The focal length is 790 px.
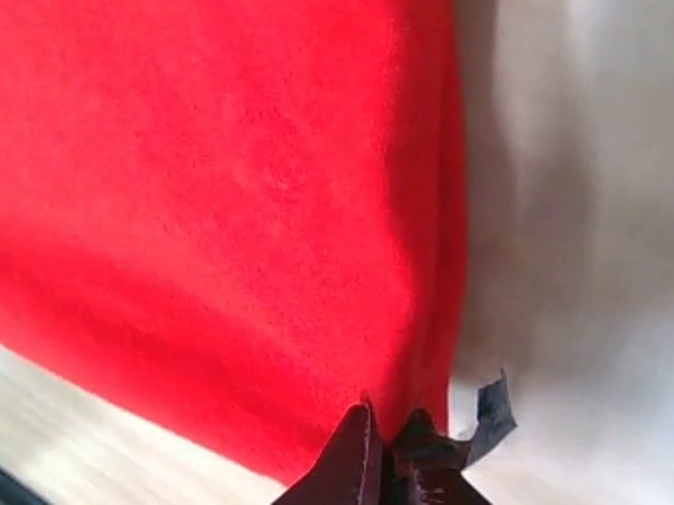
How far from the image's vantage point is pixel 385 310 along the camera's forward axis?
0.146 metres

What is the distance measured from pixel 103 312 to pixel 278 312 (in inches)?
2.56

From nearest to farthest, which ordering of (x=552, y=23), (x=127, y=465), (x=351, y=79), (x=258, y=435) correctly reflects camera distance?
1. (x=552, y=23)
2. (x=351, y=79)
3. (x=258, y=435)
4. (x=127, y=465)

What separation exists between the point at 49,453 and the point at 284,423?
0.806 feet

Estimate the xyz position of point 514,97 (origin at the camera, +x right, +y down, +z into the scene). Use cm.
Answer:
(2.6, -2.2, 11.4)

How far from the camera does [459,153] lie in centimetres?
12.4

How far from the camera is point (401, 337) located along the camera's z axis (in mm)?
143

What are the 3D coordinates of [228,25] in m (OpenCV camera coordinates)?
(-0.018, -0.038, 0.138)

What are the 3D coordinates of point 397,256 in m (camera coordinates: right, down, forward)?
(0.011, 0.001, 0.138)

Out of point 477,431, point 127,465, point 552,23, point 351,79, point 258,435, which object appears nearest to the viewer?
point 552,23

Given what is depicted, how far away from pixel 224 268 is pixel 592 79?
0.304 ft

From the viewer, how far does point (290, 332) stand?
0.553 ft

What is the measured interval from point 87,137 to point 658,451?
0.133 meters

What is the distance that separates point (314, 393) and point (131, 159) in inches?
2.48

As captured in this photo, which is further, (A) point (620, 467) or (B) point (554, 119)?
(A) point (620, 467)

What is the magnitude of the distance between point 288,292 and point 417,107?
2.17 inches

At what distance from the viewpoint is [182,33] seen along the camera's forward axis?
146mm

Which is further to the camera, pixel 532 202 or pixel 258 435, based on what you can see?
pixel 258 435

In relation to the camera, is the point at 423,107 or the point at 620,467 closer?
the point at 423,107

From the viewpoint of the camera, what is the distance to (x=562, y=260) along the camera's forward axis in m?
0.124

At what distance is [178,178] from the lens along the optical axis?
16.6 centimetres

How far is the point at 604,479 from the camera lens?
147 mm

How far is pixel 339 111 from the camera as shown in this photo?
0.131 meters
